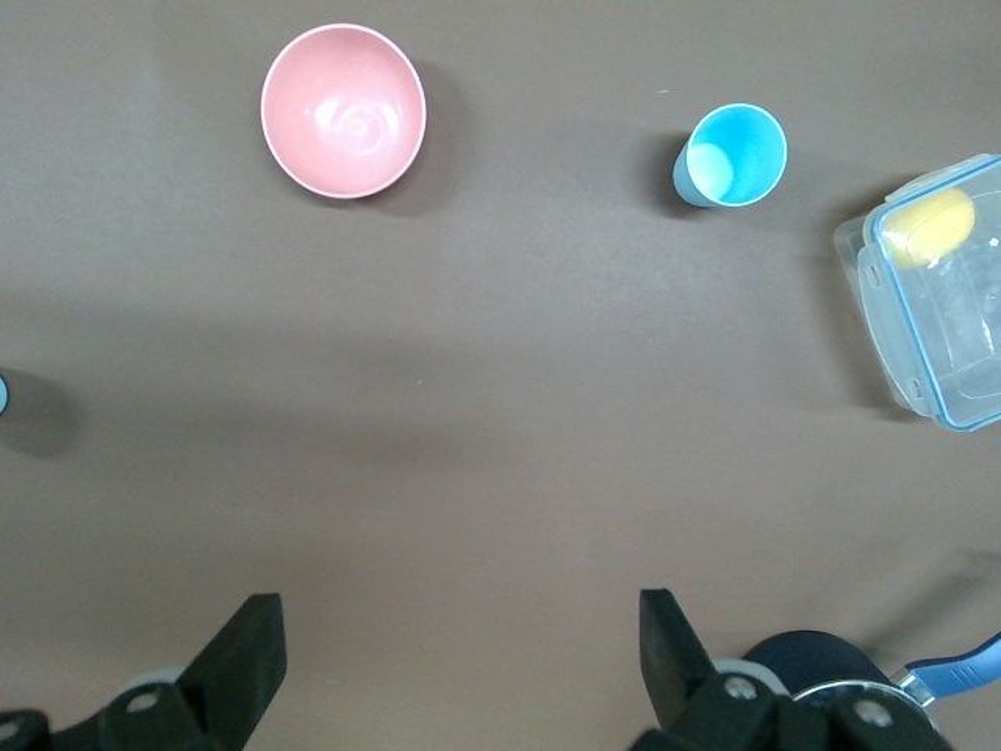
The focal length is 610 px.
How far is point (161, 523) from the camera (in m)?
0.603
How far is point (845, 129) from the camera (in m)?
0.537
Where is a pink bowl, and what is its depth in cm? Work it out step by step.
Position in the image: (341, 100)
Opposite edges: (261, 111), (426, 111)
Span in pixels = 426 - 261 = 165 px
Real span: about 13.6 cm
Distance from the camera = focal length * real span / span in pixels = 610 * 13.6 / 165 = 50.3 cm
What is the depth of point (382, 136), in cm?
53.5
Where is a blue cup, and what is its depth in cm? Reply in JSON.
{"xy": [731, 160], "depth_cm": 53.5}
